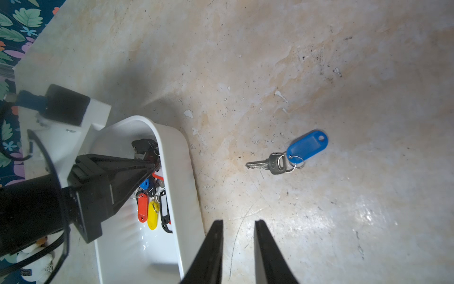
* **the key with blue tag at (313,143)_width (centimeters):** 2.2
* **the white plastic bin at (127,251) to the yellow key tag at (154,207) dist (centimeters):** 7.8
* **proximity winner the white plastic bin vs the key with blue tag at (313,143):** key with blue tag
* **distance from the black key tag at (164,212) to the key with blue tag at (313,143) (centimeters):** 24.1
